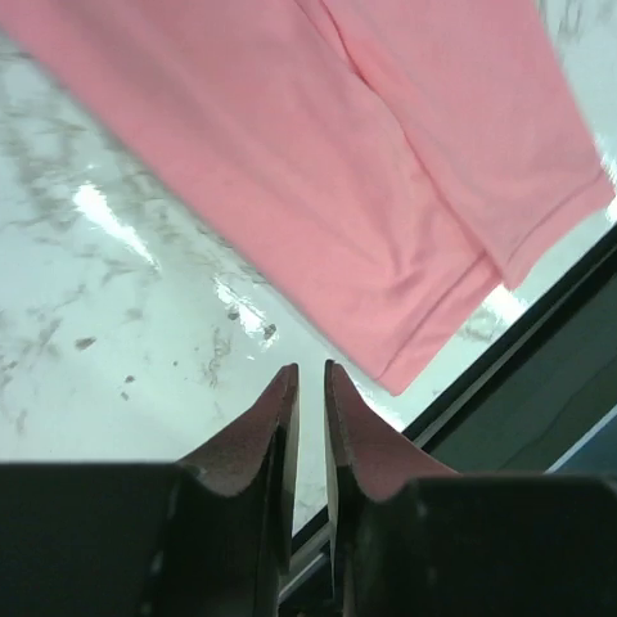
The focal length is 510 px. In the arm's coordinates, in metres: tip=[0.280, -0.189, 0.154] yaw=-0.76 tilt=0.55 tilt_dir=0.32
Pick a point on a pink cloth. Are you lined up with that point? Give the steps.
Pink cloth: at (391, 153)
Going straight down, the gripper lands at: (238, 244)
Error right in the image ≈ 0.090 m
Error up in the image ≈ 0.046 m
Image right, in the arm's axes = (cos(yaw), sin(yaw)) = (cos(-0.76), sin(-0.76)) = (0.725, -0.689)
Image up, in the arm's axes = (-sin(yaw), cos(yaw)) = (0.689, 0.725)
Move = error right · image right + error up · image up = 0.090 · (0.725, -0.689) + 0.046 · (0.689, 0.725) = (0.097, -0.029) m
New position = tip + move = (0.280, -0.189) + (0.097, -0.029) = (0.377, -0.218) m
Distance to move = √(0.097² + (-0.029)²) = 0.101 m
Lined up (within 0.02 m)? 0.101 ≥ 0.02, so no
